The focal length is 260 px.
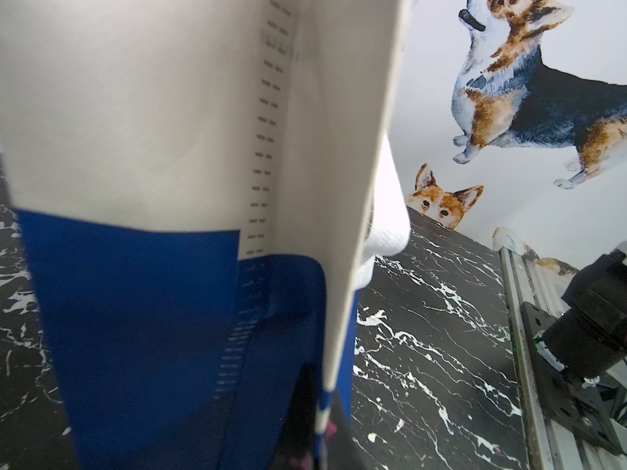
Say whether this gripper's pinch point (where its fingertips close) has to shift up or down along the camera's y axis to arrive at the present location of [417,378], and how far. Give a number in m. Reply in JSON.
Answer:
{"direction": "down", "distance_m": 0.092}

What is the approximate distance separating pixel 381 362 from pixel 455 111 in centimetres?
53.2

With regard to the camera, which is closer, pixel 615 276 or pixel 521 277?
pixel 615 276

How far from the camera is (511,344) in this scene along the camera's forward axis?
359 millimetres

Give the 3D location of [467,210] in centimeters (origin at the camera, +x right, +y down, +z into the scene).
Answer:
(36.8, -5.5, 62.2)

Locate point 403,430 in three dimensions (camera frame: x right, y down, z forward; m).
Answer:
(0.079, 0.160, 0.231)

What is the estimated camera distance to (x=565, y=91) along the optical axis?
0.46 meters

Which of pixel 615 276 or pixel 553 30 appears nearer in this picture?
pixel 615 276

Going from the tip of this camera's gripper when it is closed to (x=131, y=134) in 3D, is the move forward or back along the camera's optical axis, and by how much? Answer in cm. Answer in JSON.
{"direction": "back", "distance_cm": 4.4}

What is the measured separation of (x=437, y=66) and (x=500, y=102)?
0.15 metres

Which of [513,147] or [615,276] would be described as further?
[513,147]

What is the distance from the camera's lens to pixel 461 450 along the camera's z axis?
0.23 m

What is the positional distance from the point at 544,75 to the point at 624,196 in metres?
0.26

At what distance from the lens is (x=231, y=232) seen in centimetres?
7.5

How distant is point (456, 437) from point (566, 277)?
1.746 ft

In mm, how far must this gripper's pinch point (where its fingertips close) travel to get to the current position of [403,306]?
288

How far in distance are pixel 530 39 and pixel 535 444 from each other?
23.18 inches

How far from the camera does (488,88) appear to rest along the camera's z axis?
0.52 metres

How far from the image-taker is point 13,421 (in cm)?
16.7

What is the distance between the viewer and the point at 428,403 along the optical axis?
0.844 feet

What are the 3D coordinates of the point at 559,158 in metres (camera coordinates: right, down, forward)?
(0.479, -0.140, 0.500)

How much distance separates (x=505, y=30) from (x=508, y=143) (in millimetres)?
193

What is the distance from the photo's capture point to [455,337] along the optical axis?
0.34 metres

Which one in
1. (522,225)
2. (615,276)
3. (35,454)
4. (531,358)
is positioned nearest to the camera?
(35,454)

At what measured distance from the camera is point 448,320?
359mm

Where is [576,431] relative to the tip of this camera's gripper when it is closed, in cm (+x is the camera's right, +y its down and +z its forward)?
(27.7, 14.6, 18.1)

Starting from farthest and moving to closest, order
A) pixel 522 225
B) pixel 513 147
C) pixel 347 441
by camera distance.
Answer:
pixel 522 225
pixel 513 147
pixel 347 441
